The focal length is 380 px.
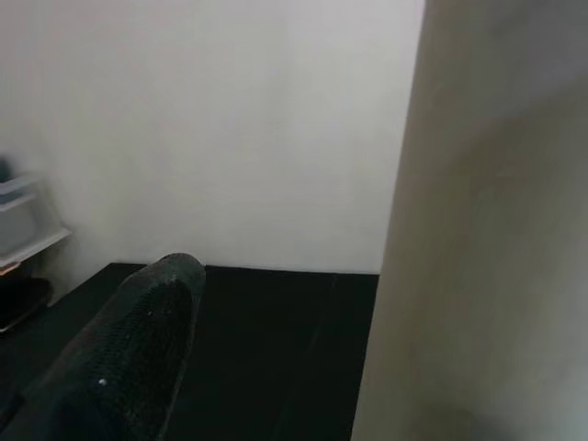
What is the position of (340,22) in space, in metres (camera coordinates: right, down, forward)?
(0.058, -0.257, 0.491)

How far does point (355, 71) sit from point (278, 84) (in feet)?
0.378

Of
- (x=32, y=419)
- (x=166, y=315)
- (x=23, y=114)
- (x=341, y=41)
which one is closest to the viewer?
(x=32, y=419)

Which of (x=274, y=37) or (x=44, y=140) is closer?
(x=274, y=37)

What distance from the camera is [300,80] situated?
21.45 inches

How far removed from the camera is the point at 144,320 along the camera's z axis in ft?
0.238

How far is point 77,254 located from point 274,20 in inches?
29.64

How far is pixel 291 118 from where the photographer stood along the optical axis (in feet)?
1.894

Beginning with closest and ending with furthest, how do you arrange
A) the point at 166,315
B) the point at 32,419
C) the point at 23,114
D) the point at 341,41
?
the point at 32,419
the point at 166,315
the point at 341,41
the point at 23,114

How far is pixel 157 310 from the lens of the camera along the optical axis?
0.249 feet

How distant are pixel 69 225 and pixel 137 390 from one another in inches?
38.48

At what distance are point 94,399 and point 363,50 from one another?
1.704 feet

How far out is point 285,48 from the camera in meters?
0.530

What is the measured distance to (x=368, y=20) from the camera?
479 millimetres

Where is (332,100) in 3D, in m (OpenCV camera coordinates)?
(0.052, -0.171, 0.543)

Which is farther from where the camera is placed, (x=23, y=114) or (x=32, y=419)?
(x=23, y=114)

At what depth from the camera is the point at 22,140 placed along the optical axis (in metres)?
0.846

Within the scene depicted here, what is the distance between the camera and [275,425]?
1.389ft

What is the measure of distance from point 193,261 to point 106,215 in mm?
856

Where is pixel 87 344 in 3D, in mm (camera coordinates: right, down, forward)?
(-36, 22, 66)

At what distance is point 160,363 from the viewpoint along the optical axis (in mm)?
73
